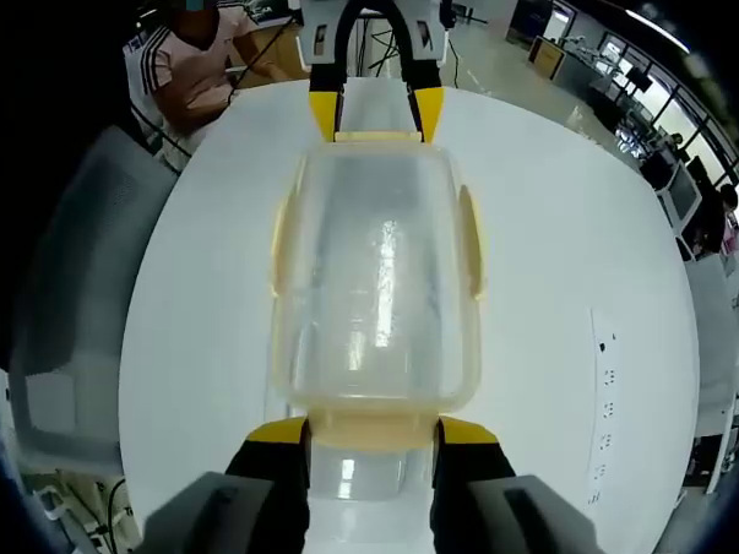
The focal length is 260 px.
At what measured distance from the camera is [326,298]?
17.7 cm

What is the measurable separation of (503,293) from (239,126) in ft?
1.48

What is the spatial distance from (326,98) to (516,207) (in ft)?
0.83

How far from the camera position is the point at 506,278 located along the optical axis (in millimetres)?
240

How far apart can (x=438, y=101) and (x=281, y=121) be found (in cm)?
29.1

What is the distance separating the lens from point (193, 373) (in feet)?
0.64

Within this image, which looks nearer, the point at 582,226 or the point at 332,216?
the point at 332,216

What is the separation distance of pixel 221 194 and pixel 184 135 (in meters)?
0.58

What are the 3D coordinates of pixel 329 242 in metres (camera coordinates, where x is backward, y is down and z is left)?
(-0.193, -0.027, 0.031)

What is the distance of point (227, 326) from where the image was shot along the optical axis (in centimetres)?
21.4

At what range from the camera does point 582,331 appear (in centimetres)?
22.0

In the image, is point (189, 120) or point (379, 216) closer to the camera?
point (379, 216)

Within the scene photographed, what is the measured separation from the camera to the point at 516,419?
186mm

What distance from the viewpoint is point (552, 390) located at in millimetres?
196

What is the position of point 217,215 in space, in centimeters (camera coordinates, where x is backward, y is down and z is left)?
(-26.2, -7.6, 17.9)

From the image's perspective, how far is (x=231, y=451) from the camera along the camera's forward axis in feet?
0.55
